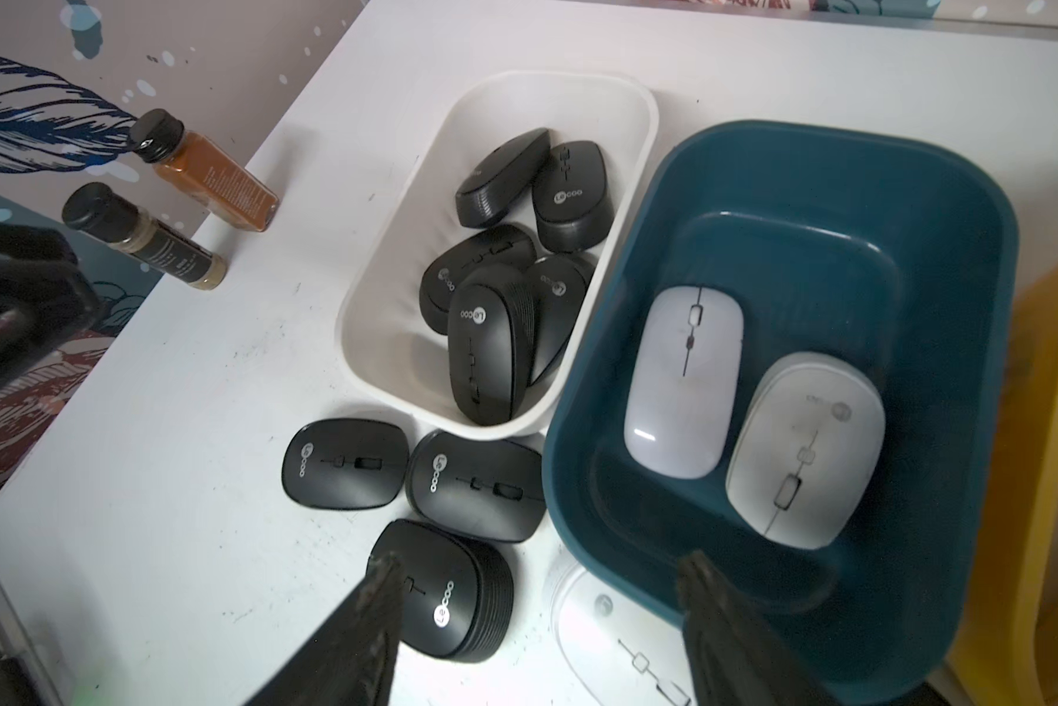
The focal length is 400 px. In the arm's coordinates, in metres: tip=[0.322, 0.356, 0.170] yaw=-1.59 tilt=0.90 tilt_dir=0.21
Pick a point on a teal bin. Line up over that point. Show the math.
Teal bin: pixel (807, 166)
Going straight down, the gripper lands at: (599, 556)
Gap right in the picture ≈ 0.130 m
Gap up in the picture ≈ 0.194 m
Picture right, in the arm's axes = (cos(yaw), sin(yaw)) = (cos(-1.59), sin(-1.59)) = (-0.019, -1.000)
Picture up, in the arm's axes = (-sin(yaw), cos(yaw)) = (1.000, -0.019)
Move = gap right * picture right + gap up * picture up = 0.130 * (-0.019, -1.000) + 0.194 * (1.000, -0.019) = (0.192, -0.134) m
New position = tip + move = (0.322, 0.356) + (0.192, -0.134) = (0.514, 0.222) m
Length of the move = sqrt(0.192^2 + (-0.134)^2) = 0.234 m
Already lined up (within 0.02 m)? 0.234 >= 0.02, so no
